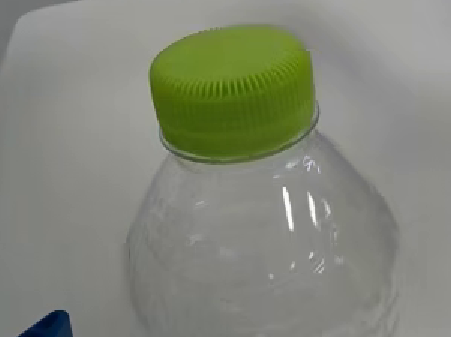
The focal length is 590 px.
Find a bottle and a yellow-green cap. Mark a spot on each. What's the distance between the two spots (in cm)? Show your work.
Bottle: at (274, 285), depth ≈ 11.1 cm
Yellow-green cap: at (246, 92), depth ≈ 10.2 cm
Offset in the image plane ≈ 3.6 cm
Depth offset = 11.1 - 10.2 = 0.9 cm
Distance = √(offset in the image plane² + depth offset²) = √(3.6² + 0.9²) = 3.7 cm
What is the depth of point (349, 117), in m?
0.489
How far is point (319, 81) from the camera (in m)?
0.551
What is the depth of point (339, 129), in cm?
47.5
